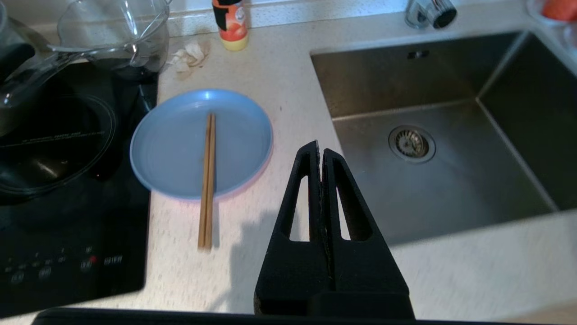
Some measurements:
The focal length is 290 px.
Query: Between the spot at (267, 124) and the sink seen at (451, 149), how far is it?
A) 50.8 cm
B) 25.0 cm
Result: A
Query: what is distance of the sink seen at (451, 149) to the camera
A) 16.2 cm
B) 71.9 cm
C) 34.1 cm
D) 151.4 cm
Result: B
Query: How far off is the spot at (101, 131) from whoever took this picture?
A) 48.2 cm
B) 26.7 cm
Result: A
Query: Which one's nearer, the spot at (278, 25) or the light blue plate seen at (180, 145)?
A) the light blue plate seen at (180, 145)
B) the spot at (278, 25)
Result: A
